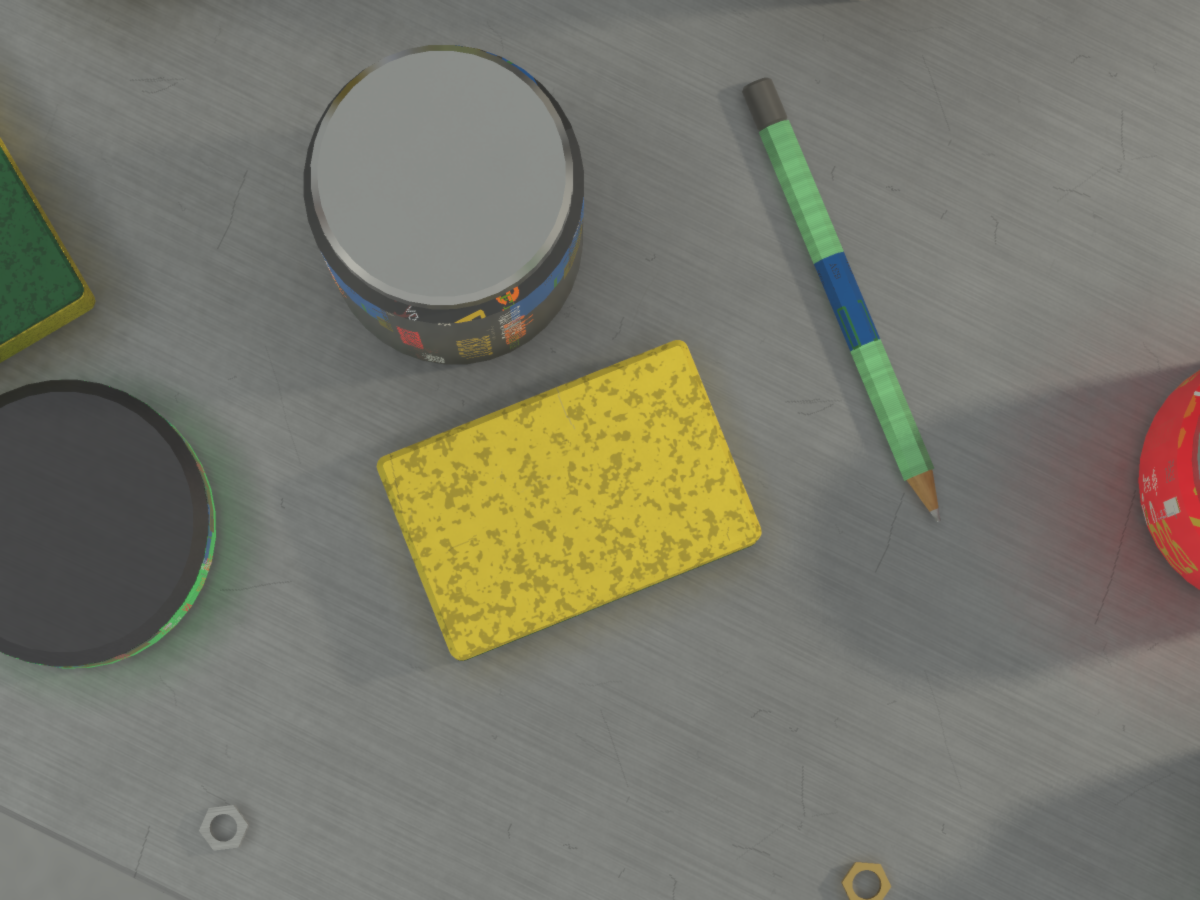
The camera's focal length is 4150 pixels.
Along its longest axis, the sponge @ (569, 500) measures 0.10 metres.
The sponge @ (569, 500) measures 0.07 metres across.
